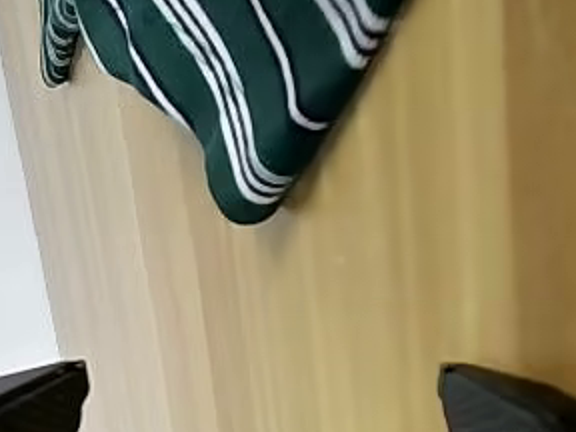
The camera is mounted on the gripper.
Input: Report the point-to-point distance between point (x=333, y=77) and point (x=447, y=223). Give it in cm.
Output: 3.6
Input: In this picture, how far from the camera is point (x=353, y=355)? Give it in cm.
Output: 13.9
Input: What's the distance between point (x=229, y=179) and point (x=353, y=355)? Give it in cm.
Output: 5.3
Input: Give me the range from the camera to point (x=415, y=203). Give it in cm.
Output: 11.5
Input: Depth reading at point (x=333, y=77)? Give it in cm.
Output: 12.2
Input: Give me the depth of point (x=447, y=223). Give it in cm.
Output: 10.9
Input: Judging from the image, how far is point (x=415, y=203) from point (x=325, y=189)? Give it in cm.
Output: 2.9
Input: Which has the larger depth value, point (x=229, y=179) or point (x=543, y=13)?
Output: point (x=229, y=179)
